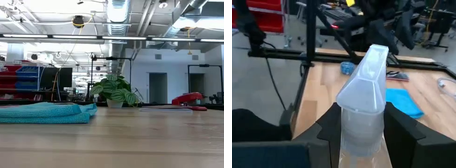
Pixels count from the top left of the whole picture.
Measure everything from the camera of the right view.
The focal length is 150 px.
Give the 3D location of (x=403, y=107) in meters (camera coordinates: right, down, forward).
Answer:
(0.205, 0.079, 0.511)

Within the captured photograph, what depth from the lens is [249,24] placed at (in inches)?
24.63

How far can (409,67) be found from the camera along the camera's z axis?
0.81 metres

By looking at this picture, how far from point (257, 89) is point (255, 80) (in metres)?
0.25

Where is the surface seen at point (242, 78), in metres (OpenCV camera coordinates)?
(-1.365, -0.072, 2.086)

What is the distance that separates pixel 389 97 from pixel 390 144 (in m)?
0.49

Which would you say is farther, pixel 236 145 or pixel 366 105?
pixel 366 105

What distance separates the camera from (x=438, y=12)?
4142 mm

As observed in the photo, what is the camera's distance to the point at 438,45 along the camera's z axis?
470.2 cm

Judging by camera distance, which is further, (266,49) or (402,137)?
(266,49)

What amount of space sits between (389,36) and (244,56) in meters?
2.98

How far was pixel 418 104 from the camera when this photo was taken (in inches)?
21.08

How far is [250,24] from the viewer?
2.064ft

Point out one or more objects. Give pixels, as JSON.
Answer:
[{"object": "clear spray bottle", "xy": [363, 107]}]

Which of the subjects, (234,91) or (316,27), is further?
(234,91)

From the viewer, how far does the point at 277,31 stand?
2586 mm

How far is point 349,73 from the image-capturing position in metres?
0.67

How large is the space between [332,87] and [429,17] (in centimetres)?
488.2
